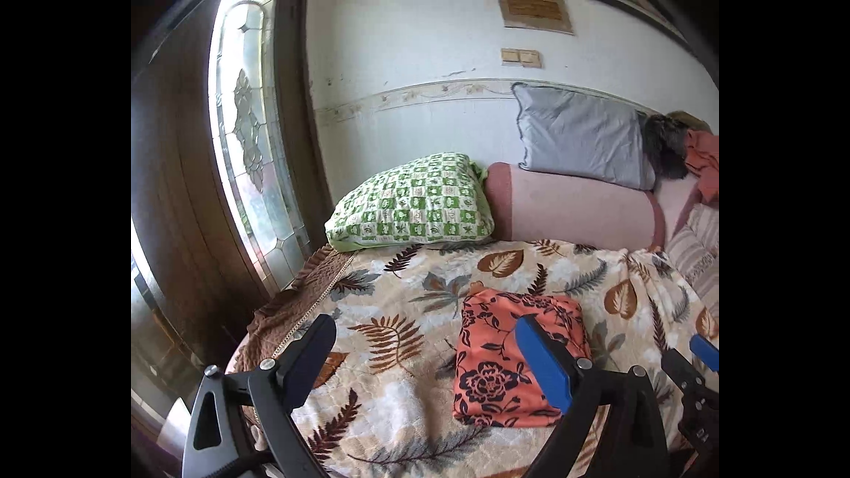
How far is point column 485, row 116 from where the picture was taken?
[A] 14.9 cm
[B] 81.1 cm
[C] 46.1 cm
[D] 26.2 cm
[B]
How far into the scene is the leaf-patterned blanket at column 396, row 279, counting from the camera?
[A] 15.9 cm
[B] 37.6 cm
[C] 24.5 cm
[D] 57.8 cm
[D]
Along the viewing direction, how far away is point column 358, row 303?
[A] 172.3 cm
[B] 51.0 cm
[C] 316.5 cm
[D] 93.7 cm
[B]
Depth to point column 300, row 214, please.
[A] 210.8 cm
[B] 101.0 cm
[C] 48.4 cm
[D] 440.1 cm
[B]
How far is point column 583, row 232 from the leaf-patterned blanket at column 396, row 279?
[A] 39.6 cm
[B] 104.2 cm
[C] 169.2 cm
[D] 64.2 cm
[D]
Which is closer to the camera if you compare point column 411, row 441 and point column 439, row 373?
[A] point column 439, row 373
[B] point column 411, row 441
[B]
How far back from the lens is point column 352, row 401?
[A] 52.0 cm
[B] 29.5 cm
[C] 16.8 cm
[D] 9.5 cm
[B]
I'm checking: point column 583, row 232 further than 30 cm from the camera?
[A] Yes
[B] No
[A]
